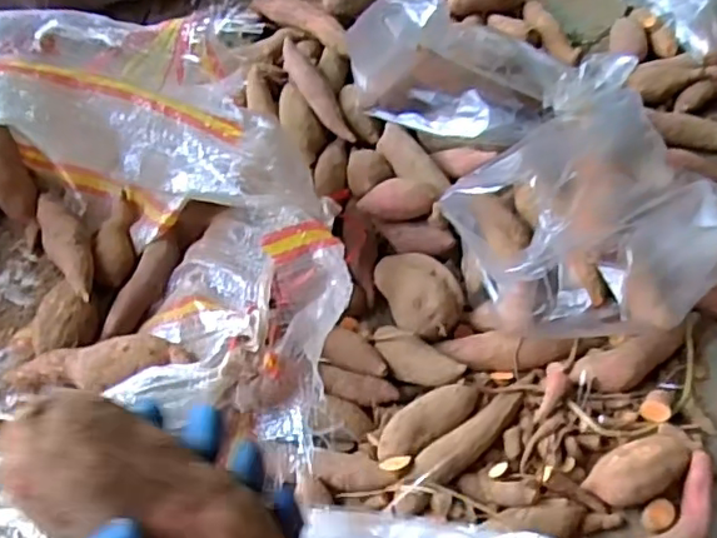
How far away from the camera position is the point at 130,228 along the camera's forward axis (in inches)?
25.45

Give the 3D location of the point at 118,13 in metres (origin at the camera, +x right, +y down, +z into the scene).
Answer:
(-0.300, -0.319, 0.875)

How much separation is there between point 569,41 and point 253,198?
0.470 m

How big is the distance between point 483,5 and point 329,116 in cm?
25.0

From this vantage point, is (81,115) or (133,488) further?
(81,115)

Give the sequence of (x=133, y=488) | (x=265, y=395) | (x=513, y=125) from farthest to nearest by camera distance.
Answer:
(x=513, y=125)
(x=265, y=395)
(x=133, y=488)

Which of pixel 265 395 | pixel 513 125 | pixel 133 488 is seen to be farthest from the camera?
pixel 513 125

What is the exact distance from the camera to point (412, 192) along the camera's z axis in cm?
59.6

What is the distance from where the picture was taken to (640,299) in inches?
21.18

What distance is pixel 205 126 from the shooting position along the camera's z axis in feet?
1.766

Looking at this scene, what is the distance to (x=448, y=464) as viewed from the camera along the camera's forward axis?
498mm

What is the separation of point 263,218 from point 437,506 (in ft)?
0.787

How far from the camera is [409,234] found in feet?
2.040

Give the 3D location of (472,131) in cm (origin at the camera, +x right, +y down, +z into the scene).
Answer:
(10.4, -12.5, 64.0)

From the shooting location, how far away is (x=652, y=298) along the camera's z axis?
53.9cm

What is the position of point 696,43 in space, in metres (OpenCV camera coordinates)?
(0.354, -0.237, 0.736)

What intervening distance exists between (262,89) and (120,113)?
240 mm

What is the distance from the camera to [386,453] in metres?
0.516

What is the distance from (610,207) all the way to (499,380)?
6.26 inches

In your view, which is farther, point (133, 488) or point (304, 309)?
point (304, 309)

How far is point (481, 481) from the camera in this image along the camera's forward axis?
1.658 ft

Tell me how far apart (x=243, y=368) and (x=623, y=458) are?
282mm

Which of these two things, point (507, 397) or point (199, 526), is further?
point (507, 397)
